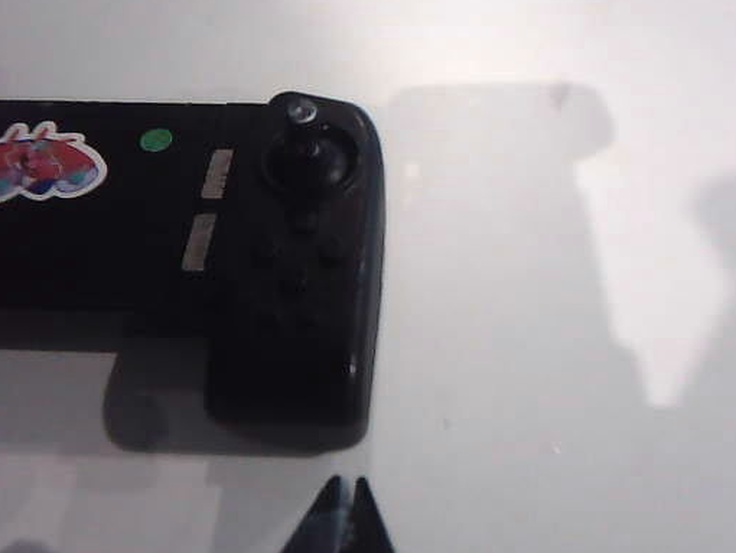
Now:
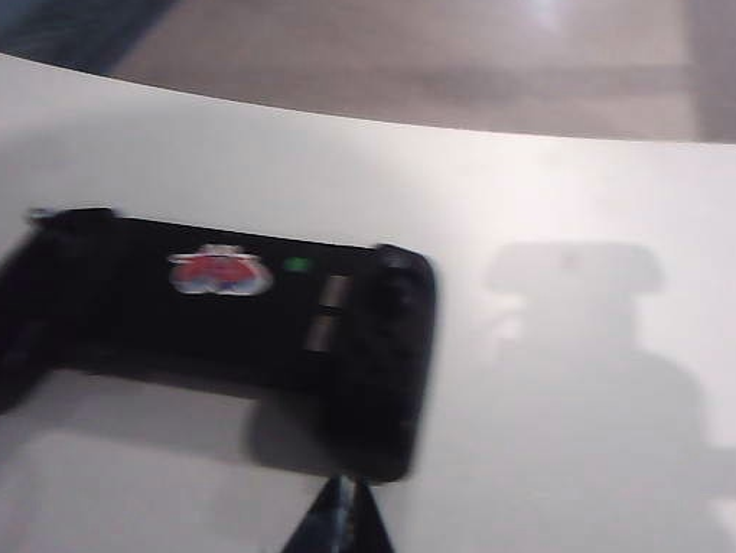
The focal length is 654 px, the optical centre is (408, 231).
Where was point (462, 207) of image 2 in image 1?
[399, 35]
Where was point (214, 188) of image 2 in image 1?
[34, 43]
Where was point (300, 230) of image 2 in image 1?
[169, 91]
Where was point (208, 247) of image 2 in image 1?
[17, 128]
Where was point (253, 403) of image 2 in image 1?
[119, 355]
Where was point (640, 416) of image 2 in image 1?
[683, 302]
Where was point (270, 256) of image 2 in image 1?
[112, 131]
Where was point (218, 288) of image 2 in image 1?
[34, 189]
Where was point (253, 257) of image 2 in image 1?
[84, 137]
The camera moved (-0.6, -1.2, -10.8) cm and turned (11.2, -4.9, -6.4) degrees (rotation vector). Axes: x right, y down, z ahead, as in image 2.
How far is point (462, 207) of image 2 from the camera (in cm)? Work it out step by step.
In image 1: (399, 35)
Lens distortion: small
With the camera's turn undone = (399, 35) rotated by (-11.2, 4.9, 6.4) degrees = (469, 171)
Parallax in y = 171 - 207 = -36 px
Pixels from centre = 171 - 231 = -60 px
Depth = (focal length * move down - pixels from centre * move ahead) / parallax = (654 * (-1.2) - (-60) * (-10.8)) / (-36) = (-784.8 - 648) / (-36) = -1432.8 / (-36) = 39.8 cm
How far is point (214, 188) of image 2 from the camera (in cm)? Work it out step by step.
In image 1: (34, 43)
Lens distortion: small
With the camera's turn undone = (34, 43) rotated by (-11.2, 4.9, 6.4) degrees = (132, 146)
Parallax in x = 132 - 214 = -82 px
Pixels from centre = 132 - 408 = -276 px
Depth = (focal length * move right - pixels from centre * move ahead) / parallax = (654 * (-0.6) - (-276) * (-10.8)) / (-82) = (-392.4 - 2980.8) / (-82) = -3373.2 / (-82) = 41.1 cm
